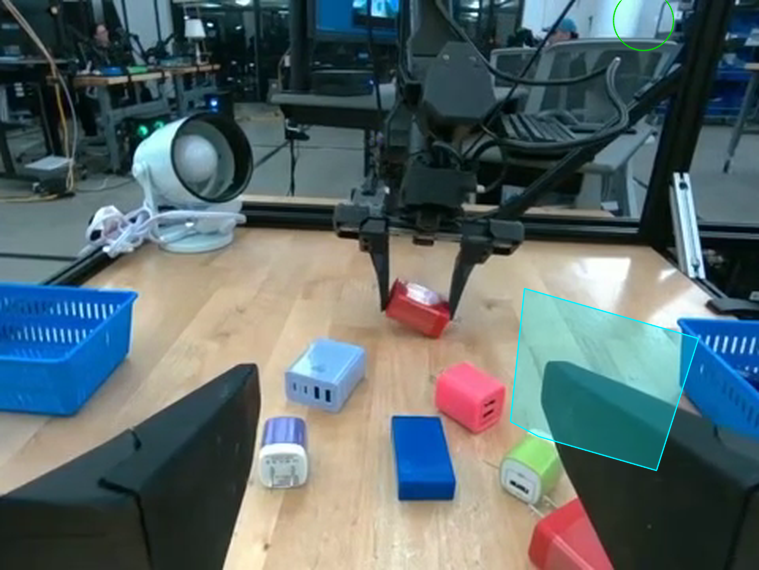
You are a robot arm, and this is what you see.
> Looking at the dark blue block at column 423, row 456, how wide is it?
~3.6 centimetres.
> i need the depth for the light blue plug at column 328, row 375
~38.6 centimetres.
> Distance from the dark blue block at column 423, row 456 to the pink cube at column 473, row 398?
~6.1 centimetres.
